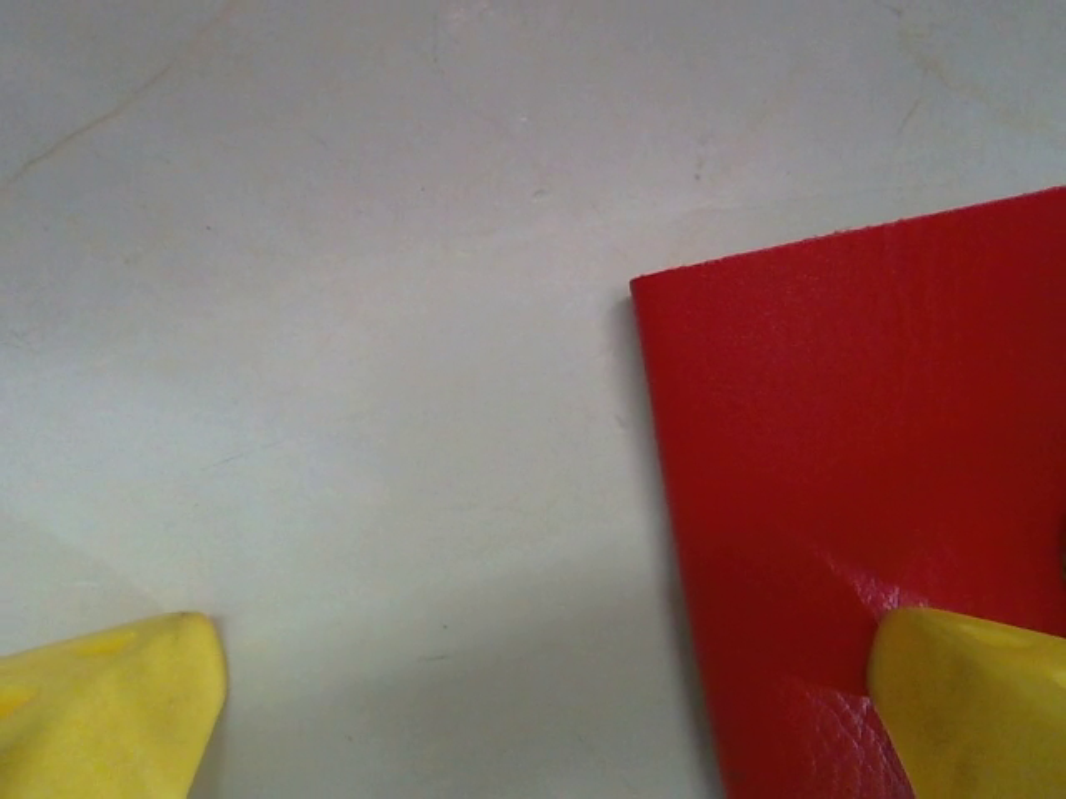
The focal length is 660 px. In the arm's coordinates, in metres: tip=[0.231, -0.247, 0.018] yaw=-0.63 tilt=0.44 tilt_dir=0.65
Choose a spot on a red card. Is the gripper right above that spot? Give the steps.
Red card: pixel (860, 383)
Going straight down, the gripper lands at: (540, 630)
Offset right in the image ≈ 0.046 m
Offset up in the image ≈ 0.036 m
Image right, in the arm's axes = (cos(yaw), sin(yaw)) = (cos(-0.63), sin(-0.63)) = (0.808, -0.589)
Image up, in the arm's axes = (-sin(yaw), cos(yaw)) = (0.589, 0.808)
Move = offset right × image right + offset up × image up = 0.046 × (0.808, -0.589) + 0.036 × (0.589, 0.808) = (0.058, 0.002) m
New position = tip + move = (0.231, -0.247) + (0.058, 0.002) = (0.289, -0.245) m
Length of the move = √(0.058² + 0.002²) = 0.058 m
Lined up (within 0.02 m)? 0.058 ≥ 0.02, so no
